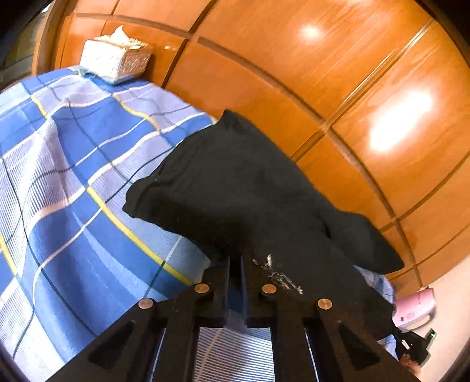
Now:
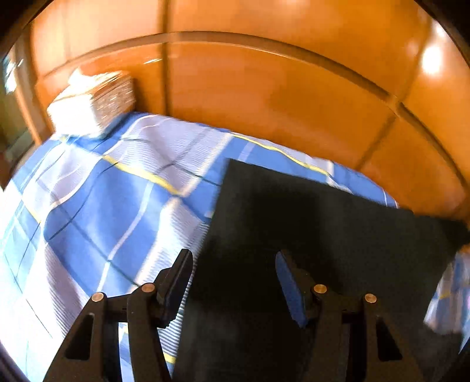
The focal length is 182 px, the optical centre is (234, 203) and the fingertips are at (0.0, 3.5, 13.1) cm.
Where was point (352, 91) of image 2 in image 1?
[294, 111]
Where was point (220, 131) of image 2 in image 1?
[196, 109]
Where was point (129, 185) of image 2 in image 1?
[126, 116]
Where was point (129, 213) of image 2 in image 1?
[122, 129]
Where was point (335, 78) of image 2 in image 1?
[284, 100]
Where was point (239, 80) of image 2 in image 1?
[221, 83]
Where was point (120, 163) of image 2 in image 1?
[123, 102]
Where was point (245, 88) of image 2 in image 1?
[223, 89]
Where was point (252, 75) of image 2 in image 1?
[230, 83]
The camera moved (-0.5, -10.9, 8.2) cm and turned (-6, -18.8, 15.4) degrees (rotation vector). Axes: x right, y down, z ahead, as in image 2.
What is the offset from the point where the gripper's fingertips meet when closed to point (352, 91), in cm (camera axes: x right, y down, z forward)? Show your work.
Match in image 1: (294, 111)
Lens distortion: too large to triangulate
Estimated depth ≈ 18.2 cm
Right of the camera ≈ 17.2 cm
Down from the camera ≈ -16.2 cm
From the fingertips = (right, down, depth) - fingertips = (17.2, -16.2, 18.2) - (0.0, 3.5, 13.1) = (17.2, -19.7, 5.1) cm
Between the fingers? no
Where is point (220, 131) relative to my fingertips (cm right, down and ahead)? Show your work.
Match in image 1: (196, 109)
Lens distortion: too large to triangulate
Estimated depth ≈ 26.8 cm
Right of the camera ≈ -2.2 cm
Down from the camera ≈ -11.2 cm
From the fingertips = (right, down, depth) - fingertips = (-2.2, -11.2, 26.8) - (0.0, 3.5, 13.1) = (-2.2, -14.7, 13.7) cm
Between the fingers? no
